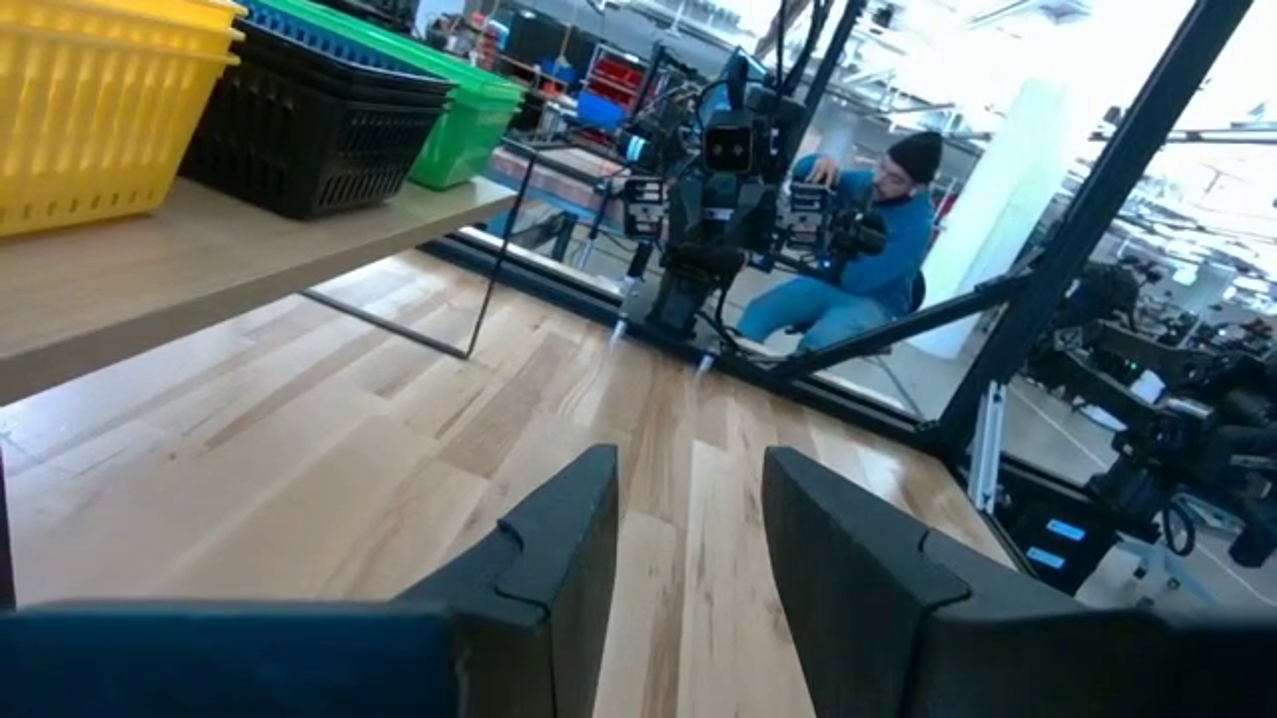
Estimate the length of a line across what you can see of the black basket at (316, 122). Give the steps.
Physical size ~ 6.5 cm
Opposite edges: (290, 217), (337, 60)
Size in the image = sqrt((337 - 290)**2 + (217 - 60)**2) = 164 px
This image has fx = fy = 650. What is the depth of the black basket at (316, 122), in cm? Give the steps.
Distance = focal length * physical size / size in the image = 650 * 6.5 / 164 = 25.8 cm
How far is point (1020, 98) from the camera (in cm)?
350.6
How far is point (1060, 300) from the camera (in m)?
0.698
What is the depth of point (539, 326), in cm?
68.0
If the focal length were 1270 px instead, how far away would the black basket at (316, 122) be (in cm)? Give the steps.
Distance = focal length * physical size / size in the image = 1270 * 6.5 / 164 = 50.3 cm
